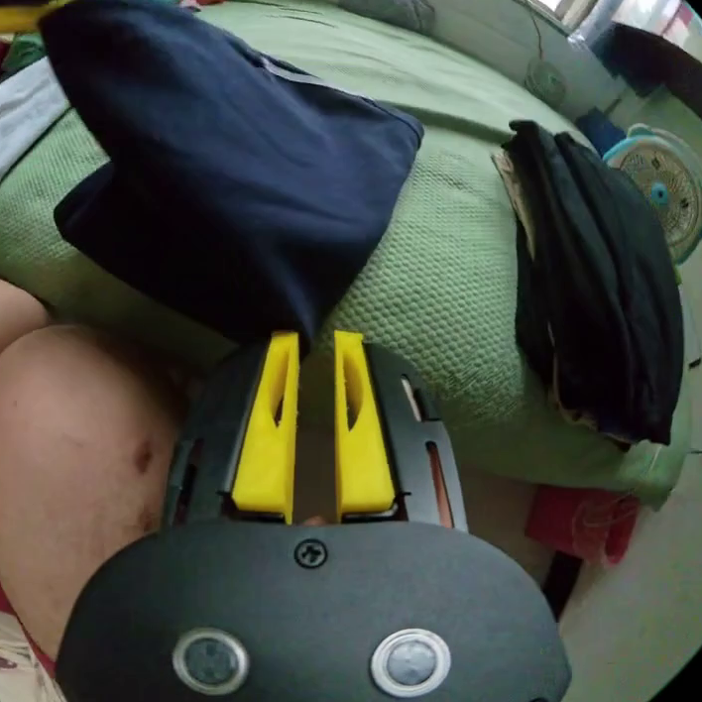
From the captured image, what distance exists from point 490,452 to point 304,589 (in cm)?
23.8

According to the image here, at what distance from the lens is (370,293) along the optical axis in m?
0.190

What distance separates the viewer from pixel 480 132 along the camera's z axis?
297mm

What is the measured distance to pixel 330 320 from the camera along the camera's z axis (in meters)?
0.182

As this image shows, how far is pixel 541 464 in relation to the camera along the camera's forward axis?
0.241 metres

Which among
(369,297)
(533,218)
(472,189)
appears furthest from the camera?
(472,189)

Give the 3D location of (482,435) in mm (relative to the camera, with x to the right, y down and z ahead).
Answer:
(113, 72, 218)

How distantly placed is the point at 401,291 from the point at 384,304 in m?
0.017

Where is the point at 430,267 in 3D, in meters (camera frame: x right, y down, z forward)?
(0.063, -0.065, 0.206)

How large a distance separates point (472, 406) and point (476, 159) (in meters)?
0.294

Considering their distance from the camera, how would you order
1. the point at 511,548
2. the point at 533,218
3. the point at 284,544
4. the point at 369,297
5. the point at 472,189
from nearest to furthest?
the point at 284,544, the point at 369,297, the point at 533,218, the point at 472,189, the point at 511,548

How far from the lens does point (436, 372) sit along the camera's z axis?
19.8 centimetres

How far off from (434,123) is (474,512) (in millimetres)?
853

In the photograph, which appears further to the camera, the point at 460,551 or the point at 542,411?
the point at 542,411

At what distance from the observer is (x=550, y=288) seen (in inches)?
7.42

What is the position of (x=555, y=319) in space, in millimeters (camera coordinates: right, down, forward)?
(157, -22, 179)

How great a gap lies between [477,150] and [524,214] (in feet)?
0.412

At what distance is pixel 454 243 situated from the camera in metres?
0.222

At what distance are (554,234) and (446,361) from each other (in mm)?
143

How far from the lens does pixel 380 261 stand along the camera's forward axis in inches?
7.77

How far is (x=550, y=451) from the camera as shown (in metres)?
0.230

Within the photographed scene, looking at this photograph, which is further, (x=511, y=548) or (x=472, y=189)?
(x=511, y=548)

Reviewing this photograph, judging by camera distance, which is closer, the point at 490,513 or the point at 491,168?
the point at 491,168
